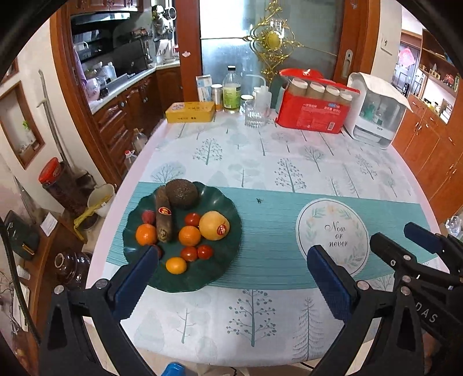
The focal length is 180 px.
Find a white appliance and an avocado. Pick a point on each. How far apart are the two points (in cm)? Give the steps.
White appliance: at (367, 125), depth ≈ 51.9 cm
Avocado: at (182, 192), depth ≈ 34.3 cm
Offset in the image plane ≈ 70.4 cm
Depth offset = 51.9 - 34.3 = 17.6 cm
Distance = √(offset in the image plane² + depth offset²) = √(70.4² + 17.6²) = 72.6 cm
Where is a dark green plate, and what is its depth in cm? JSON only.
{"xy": [201, 272], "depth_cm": 28.6}
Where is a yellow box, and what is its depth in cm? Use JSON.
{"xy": [182, 111], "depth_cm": 60.1}
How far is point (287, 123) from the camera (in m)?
0.595
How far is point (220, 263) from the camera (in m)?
0.294
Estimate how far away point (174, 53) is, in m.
1.805
